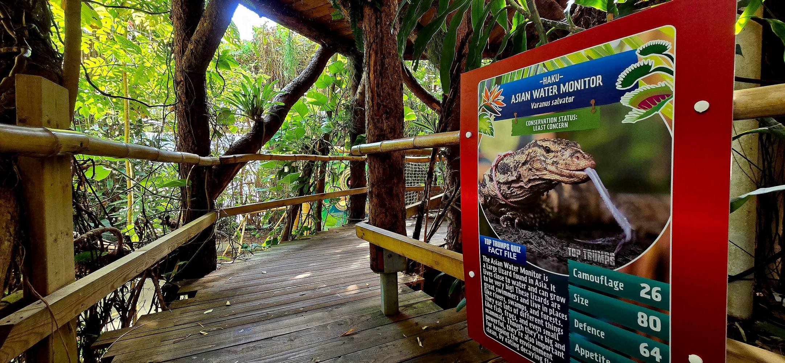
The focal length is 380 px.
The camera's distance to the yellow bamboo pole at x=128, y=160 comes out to 3532 mm.
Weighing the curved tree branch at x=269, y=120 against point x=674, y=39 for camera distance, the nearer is point x=674, y=39.
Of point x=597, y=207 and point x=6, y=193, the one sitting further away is point x=6, y=193.
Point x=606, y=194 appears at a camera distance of 1013 mm.
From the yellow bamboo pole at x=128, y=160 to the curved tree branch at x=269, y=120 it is 1330 mm.
